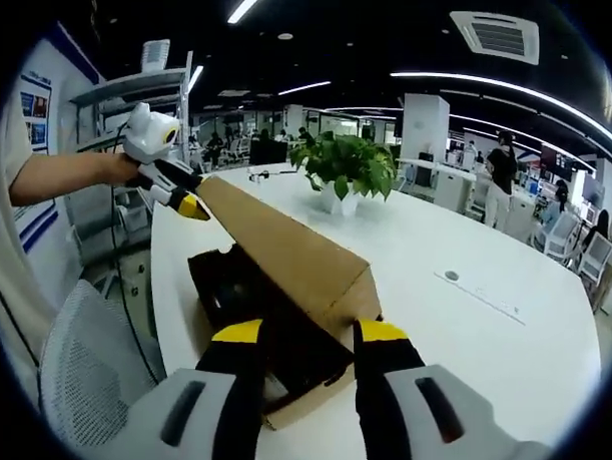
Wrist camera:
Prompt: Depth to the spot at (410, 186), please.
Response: Its depth is about 4130 millimeters.

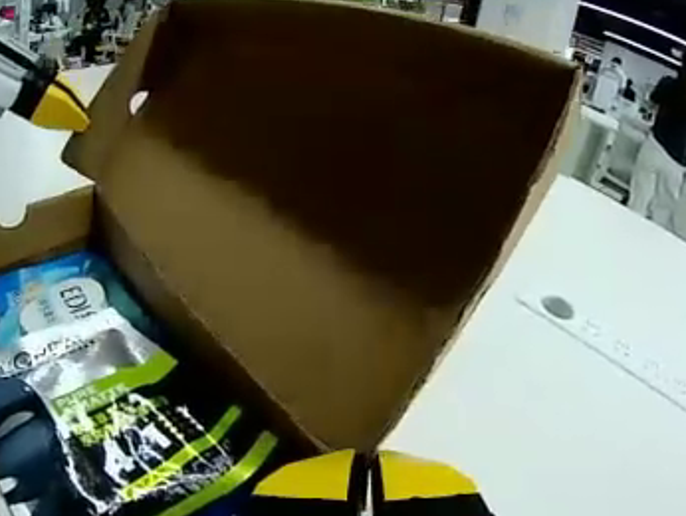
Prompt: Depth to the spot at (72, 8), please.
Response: Its depth is about 4211 millimeters.

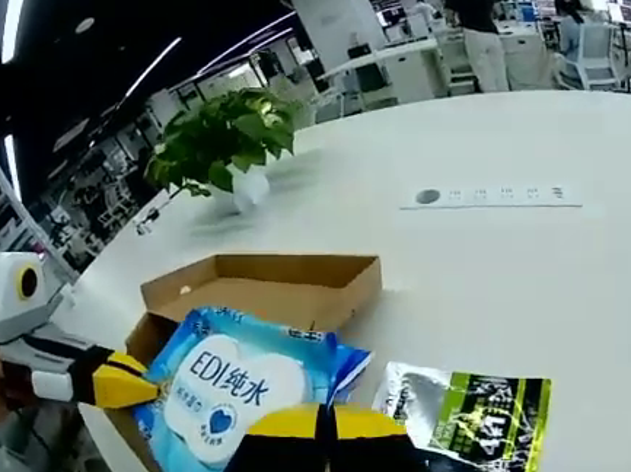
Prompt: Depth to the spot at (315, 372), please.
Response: Its depth is about 134 millimeters.

